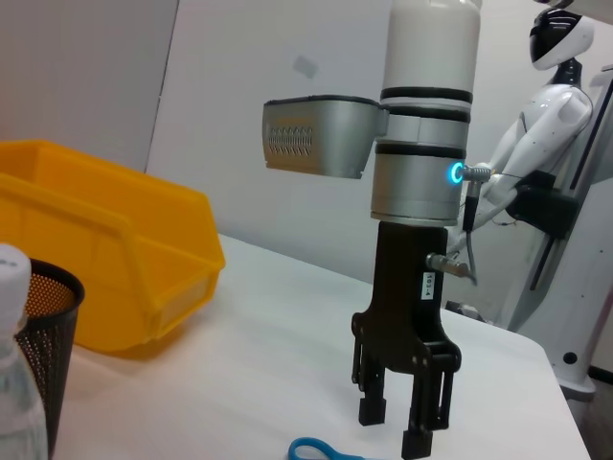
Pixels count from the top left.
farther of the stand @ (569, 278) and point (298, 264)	stand @ (569, 278)
